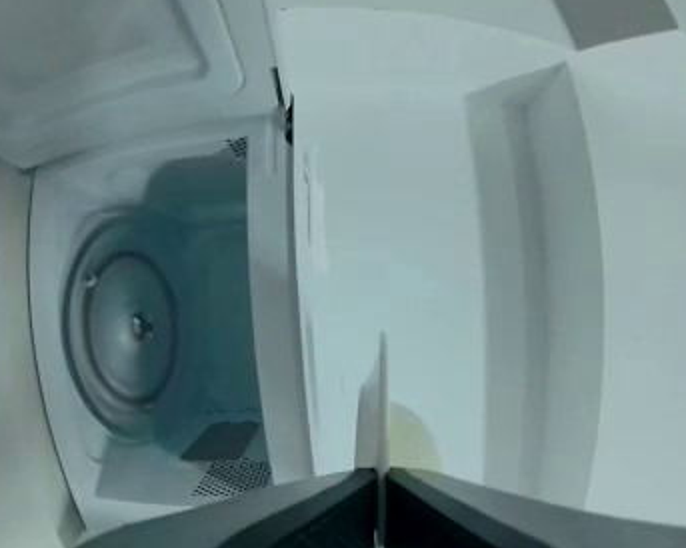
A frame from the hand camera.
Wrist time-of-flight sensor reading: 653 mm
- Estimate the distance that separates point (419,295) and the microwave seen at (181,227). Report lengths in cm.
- 41.9 cm
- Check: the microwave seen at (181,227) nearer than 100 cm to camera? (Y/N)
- Y
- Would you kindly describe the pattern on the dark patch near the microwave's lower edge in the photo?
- It has a grid of small dark dots that look like perforations.
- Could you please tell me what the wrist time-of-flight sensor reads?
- 653 mm
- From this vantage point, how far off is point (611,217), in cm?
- 41.2 cm
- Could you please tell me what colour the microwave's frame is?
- White
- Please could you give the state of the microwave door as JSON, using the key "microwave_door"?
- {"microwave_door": "open"}
